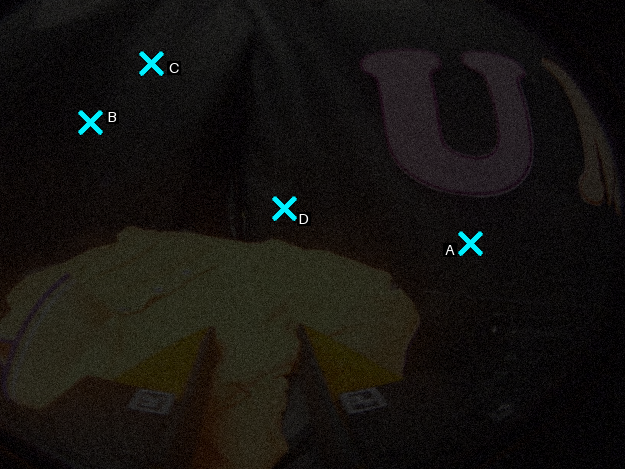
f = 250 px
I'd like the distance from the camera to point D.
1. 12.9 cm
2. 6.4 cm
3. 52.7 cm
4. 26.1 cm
3.
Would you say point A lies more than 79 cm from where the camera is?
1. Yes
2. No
2.
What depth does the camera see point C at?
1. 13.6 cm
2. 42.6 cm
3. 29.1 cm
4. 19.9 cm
3.
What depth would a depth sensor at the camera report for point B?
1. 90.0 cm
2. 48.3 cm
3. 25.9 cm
3.
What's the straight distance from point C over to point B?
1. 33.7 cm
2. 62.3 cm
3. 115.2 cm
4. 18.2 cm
4.
